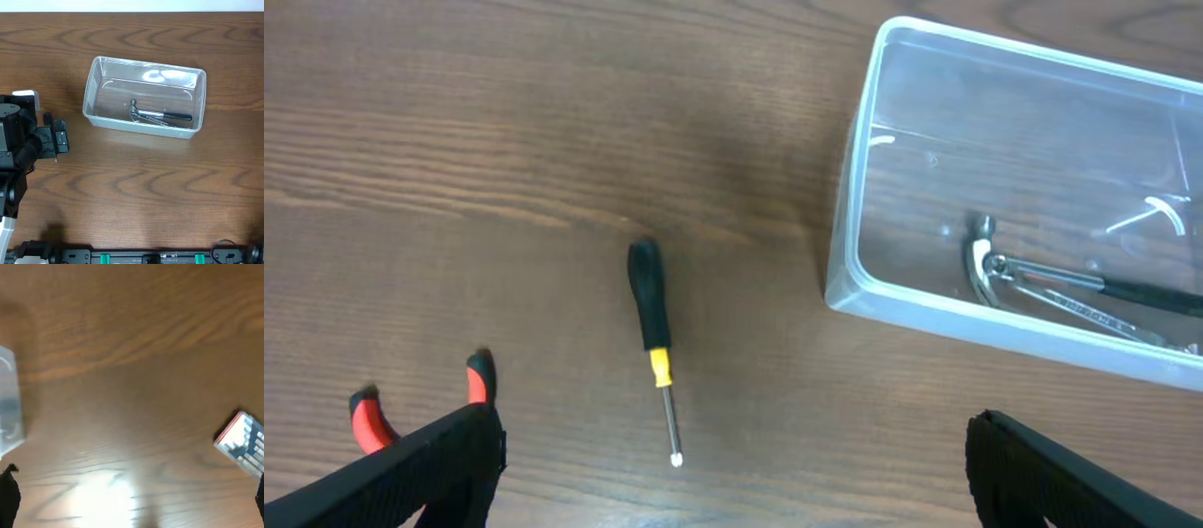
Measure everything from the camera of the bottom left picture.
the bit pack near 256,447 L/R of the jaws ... right
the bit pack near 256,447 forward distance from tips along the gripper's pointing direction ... 0.278 m
